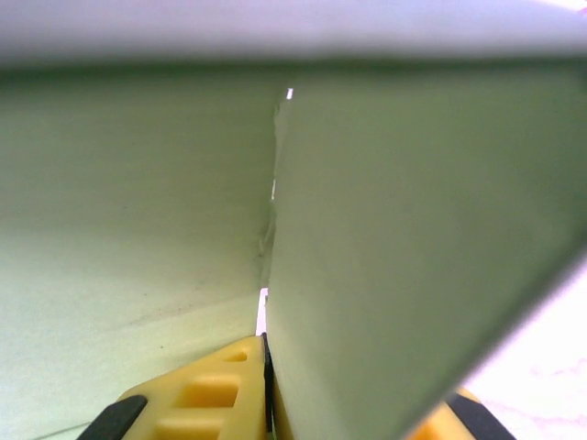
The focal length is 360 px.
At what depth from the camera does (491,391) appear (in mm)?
245

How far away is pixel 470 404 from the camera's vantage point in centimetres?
6.0

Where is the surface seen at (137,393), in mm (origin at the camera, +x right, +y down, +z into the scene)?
(-27, 31, 64)

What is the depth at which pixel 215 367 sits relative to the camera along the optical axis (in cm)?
7.3

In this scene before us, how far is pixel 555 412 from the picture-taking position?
0.24m

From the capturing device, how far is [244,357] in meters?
0.08

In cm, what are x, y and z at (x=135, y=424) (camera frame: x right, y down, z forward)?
(-2.4, 3.2, 5.6)

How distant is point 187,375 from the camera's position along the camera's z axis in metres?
0.07

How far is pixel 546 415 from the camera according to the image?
240mm

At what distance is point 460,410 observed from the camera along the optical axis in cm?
5.8

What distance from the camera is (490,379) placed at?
0.25 m
